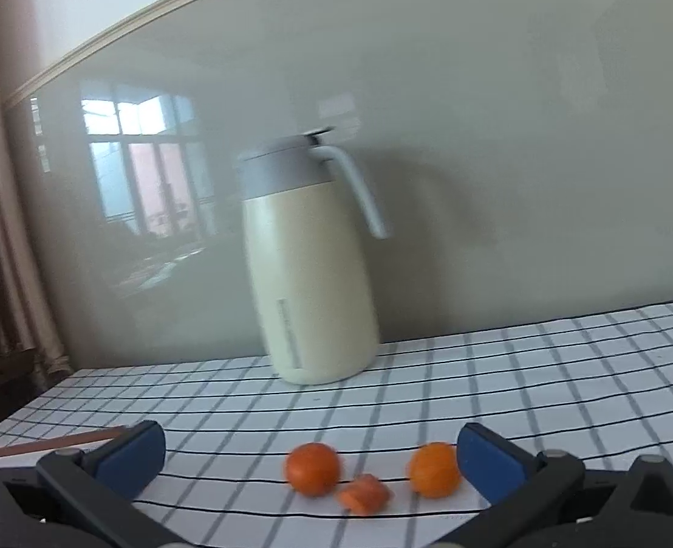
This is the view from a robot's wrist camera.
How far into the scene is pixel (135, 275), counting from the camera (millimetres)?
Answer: approximately 686 millimetres
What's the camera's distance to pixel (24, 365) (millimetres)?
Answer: approximately 665 millimetres
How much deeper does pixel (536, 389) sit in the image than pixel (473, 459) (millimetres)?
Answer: approximately 268 millimetres
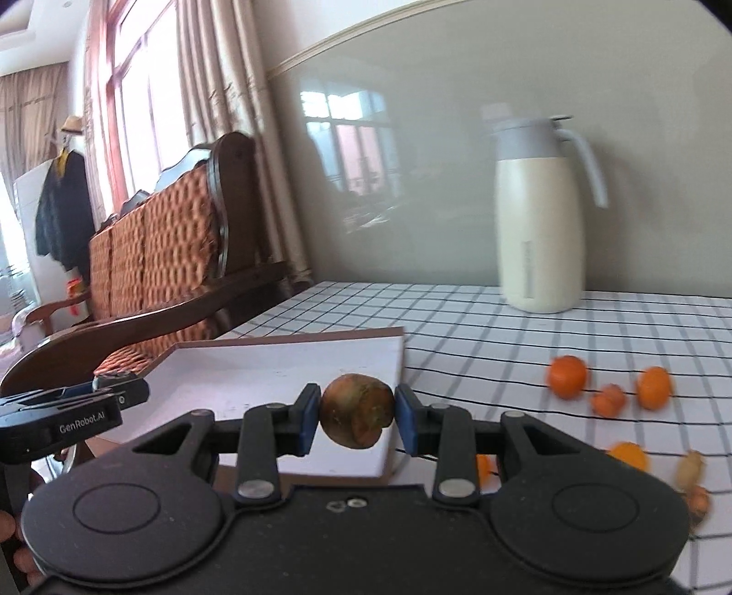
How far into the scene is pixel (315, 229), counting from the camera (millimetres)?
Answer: approximately 790 millimetres
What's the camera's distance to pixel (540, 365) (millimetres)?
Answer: approximately 327 millimetres
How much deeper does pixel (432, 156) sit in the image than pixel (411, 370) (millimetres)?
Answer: approximately 196 millimetres
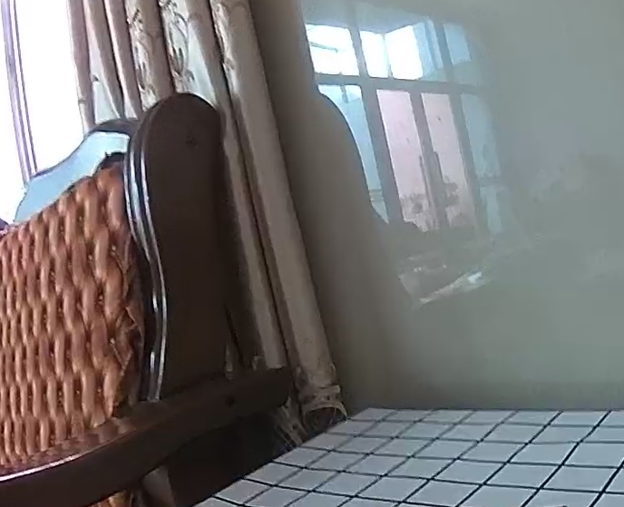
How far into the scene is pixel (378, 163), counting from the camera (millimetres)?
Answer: approximately 726 millimetres
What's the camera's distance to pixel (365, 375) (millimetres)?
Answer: approximately 776 millimetres
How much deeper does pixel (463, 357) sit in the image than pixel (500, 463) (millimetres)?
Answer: approximately 191 millimetres
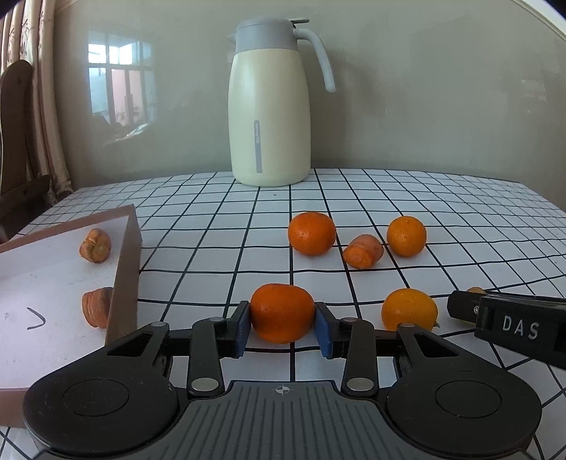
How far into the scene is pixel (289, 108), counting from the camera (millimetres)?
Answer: approximately 348 millimetres
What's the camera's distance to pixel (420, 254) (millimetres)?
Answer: approximately 232 millimetres
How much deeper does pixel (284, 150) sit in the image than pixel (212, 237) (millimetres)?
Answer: approximately 100 millimetres
